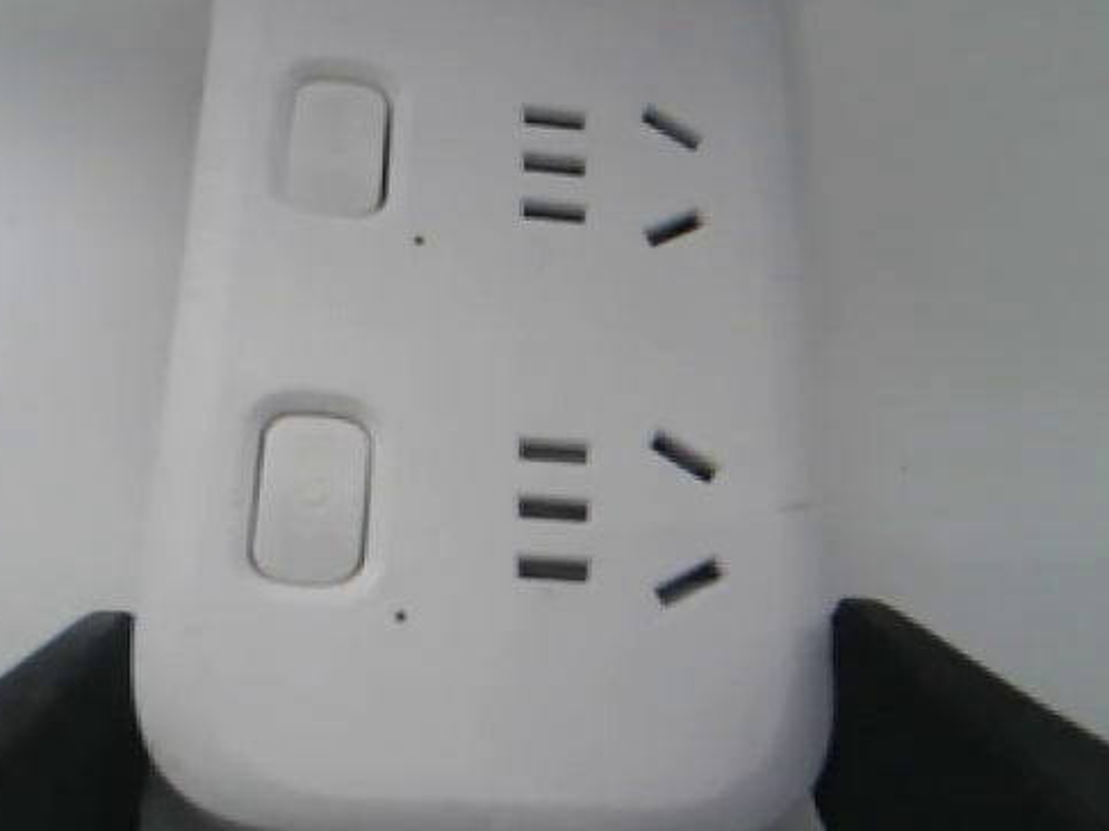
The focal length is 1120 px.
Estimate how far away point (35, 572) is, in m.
0.135
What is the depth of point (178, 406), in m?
0.117
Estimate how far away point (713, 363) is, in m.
0.125
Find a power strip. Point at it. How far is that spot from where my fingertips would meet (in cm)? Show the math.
Where the fingertips would meet: pixel (487, 732), depth ≈ 12.0 cm
Power strip: pixel (483, 597), depth ≈ 11.2 cm
Forward = object depth - fingertip depth = 11.2 - 12.0 = -0.8 cm
Right of the fingertips ≈ 0.0 cm
Down from the fingertips ≈ -1.5 cm
Straight-line distance = √(forward² + right² + down²) = √((-0.8)² + 0.0² + (-1.5)²) = 1.7 cm
